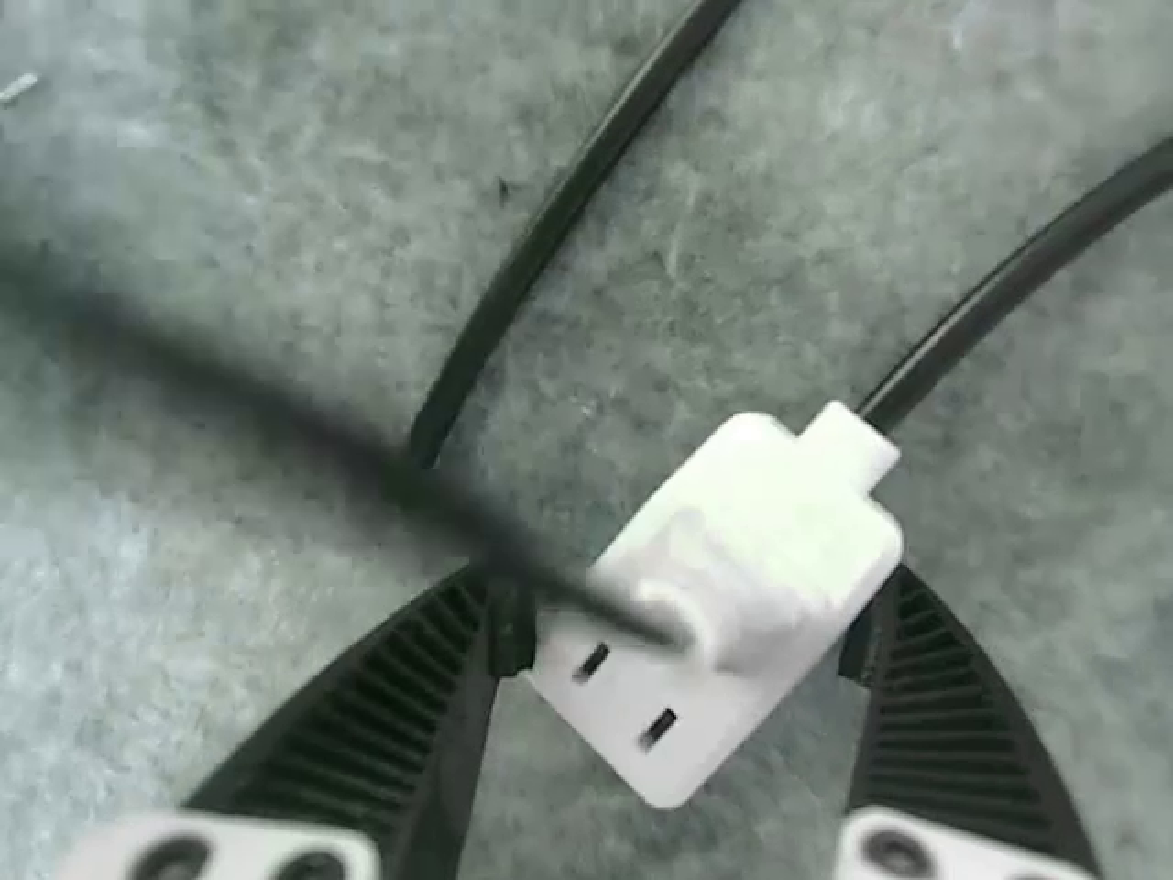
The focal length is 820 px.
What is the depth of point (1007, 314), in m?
0.113
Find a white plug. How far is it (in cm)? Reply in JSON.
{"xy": [759, 550], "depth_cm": 10.5}
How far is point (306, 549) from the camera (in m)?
0.139
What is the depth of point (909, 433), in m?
0.118
